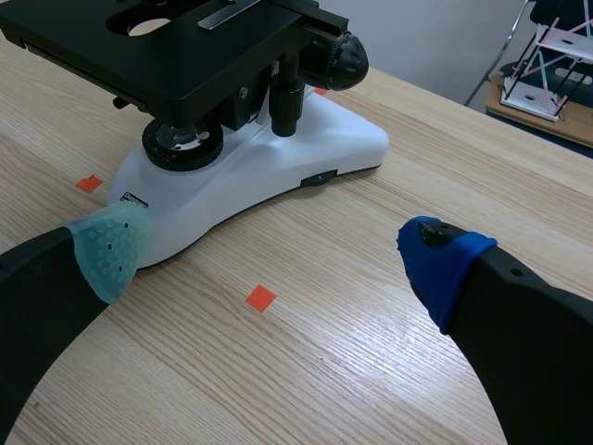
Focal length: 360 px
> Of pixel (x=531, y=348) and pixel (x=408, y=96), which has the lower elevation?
pixel (x=408, y=96)
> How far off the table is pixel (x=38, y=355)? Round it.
0.20m
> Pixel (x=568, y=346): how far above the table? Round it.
0.24m
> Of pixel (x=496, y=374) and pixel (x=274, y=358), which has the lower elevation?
pixel (x=274, y=358)
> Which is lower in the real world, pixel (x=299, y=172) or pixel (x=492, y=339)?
pixel (x=299, y=172)
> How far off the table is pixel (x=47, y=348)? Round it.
0.20m
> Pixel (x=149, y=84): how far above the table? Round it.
0.19m
